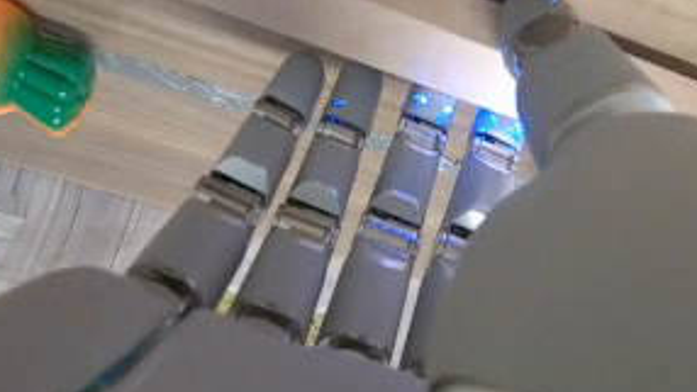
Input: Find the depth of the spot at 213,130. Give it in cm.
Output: 27.8 centimeters
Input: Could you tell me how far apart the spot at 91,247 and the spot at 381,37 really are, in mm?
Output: 407 millimeters
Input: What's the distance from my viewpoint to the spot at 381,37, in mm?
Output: 133 millimeters
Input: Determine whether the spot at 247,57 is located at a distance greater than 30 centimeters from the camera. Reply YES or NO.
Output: NO
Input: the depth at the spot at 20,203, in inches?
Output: 18.6 inches
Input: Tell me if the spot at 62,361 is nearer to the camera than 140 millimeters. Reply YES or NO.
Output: YES
